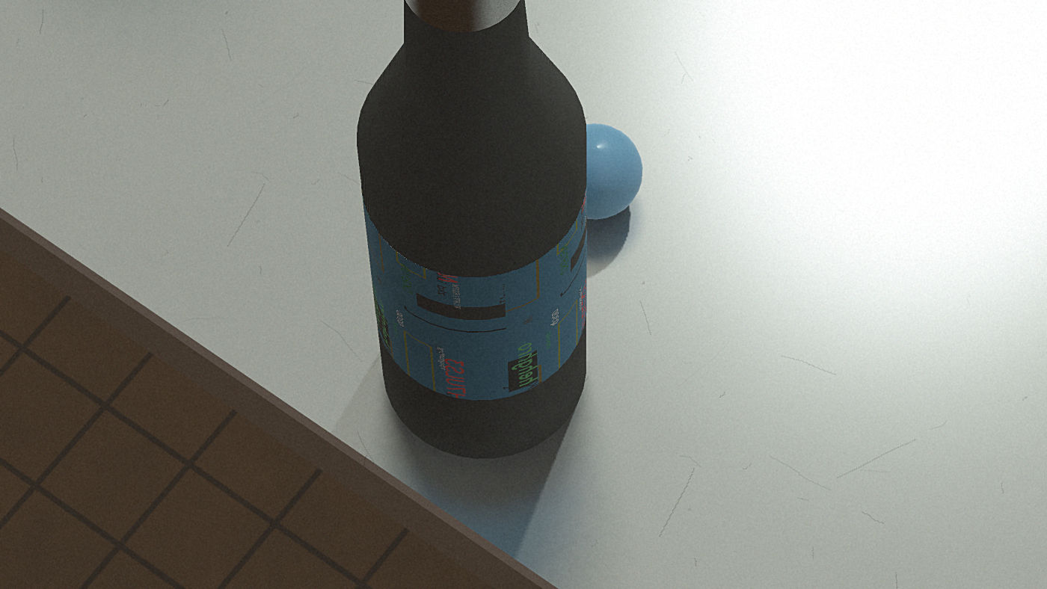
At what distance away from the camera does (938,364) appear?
1.06m

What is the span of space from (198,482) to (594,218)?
0.90 meters

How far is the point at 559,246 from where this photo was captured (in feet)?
3.13

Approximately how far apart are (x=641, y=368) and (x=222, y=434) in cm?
91.2

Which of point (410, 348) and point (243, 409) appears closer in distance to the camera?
point (410, 348)

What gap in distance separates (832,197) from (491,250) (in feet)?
0.60

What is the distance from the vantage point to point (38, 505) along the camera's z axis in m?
1.93

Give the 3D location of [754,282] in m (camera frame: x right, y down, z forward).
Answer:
(0.069, -0.004, 1.075)

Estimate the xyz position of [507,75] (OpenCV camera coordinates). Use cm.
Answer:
(-0.4, -5.4, 89.1)

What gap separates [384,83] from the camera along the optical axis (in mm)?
921

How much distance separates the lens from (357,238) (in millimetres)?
1083

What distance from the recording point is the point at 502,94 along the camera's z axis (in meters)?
0.90

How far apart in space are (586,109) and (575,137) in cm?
17.2

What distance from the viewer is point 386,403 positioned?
3.472 feet

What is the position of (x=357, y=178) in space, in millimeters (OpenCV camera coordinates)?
(-50, -35, 1093)

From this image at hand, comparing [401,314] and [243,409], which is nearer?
[401,314]

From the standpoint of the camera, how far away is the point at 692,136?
1.10m

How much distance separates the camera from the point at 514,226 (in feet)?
3.04

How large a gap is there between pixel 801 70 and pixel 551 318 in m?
0.16

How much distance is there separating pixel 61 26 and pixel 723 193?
0.695 feet

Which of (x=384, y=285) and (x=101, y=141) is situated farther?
(x=101, y=141)
